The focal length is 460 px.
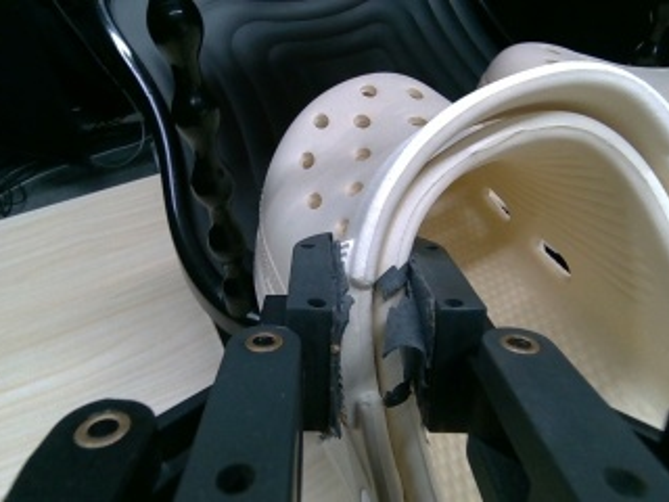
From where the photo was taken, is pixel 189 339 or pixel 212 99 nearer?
pixel 212 99

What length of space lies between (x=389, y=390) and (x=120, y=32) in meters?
0.274

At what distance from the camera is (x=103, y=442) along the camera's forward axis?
0.055m

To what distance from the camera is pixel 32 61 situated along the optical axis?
4.832 ft

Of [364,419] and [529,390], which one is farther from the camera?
[364,419]

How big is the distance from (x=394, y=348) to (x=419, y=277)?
0.015m

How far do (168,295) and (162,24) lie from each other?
275 millimetres

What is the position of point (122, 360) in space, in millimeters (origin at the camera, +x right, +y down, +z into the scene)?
(-154, 80, 325)

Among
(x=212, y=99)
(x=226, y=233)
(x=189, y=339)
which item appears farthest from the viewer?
(x=189, y=339)

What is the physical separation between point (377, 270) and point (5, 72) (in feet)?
6.222

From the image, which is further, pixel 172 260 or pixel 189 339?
pixel 172 260

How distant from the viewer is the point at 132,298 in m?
0.372

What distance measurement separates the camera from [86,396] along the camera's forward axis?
1.000ft

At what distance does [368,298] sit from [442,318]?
0.059 feet

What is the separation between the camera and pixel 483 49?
34.0 centimetres

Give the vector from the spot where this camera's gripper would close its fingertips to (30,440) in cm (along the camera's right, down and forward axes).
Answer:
(-20.1, 11.3, 16.9)

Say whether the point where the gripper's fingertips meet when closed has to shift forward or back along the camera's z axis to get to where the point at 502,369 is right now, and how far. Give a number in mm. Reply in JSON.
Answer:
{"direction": "back", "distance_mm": 48}

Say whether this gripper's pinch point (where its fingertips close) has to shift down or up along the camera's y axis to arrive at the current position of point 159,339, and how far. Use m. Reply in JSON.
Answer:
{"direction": "down", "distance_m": 0.059}

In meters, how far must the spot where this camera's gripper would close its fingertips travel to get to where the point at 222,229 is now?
0.091

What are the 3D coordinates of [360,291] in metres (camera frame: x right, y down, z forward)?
(0.005, 0.008, 0.091)

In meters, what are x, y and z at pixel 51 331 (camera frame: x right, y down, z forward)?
(-0.221, 0.063, 0.348)

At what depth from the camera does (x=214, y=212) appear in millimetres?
179

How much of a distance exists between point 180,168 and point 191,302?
158 millimetres

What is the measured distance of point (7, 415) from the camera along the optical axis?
0.296 meters

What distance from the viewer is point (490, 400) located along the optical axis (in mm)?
67

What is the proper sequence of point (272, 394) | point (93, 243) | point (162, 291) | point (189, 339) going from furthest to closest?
1. point (93, 243)
2. point (162, 291)
3. point (189, 339)
4. point (272, 394)

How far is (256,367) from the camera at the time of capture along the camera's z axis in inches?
2.57
